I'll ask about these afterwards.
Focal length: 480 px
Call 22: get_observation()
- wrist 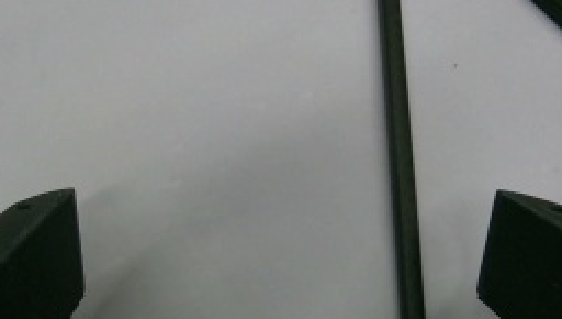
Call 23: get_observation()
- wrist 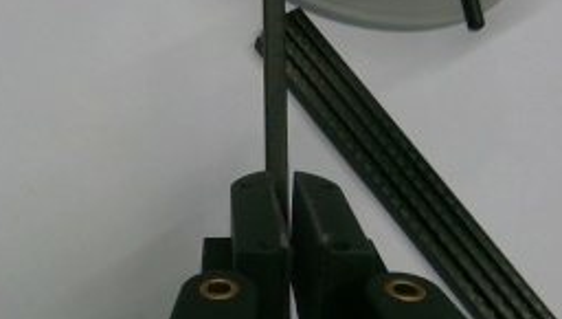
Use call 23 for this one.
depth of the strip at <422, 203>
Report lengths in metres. I'd say 0.167 m.
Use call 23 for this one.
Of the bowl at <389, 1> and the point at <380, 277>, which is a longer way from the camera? Looks like the bowl at <389, 1>.
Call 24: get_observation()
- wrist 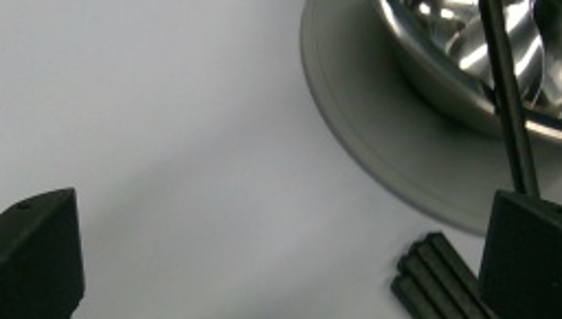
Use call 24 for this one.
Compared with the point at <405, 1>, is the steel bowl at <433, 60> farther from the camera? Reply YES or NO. NO
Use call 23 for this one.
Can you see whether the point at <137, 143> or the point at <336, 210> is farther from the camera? Looks like the point at <137, 143>.
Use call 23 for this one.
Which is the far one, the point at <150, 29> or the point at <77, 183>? My answer is the point at <150, 29>.
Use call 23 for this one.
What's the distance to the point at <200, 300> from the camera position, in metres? Looks like 0.066 m.
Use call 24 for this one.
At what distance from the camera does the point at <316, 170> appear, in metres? Somewhere near 0.172 m.
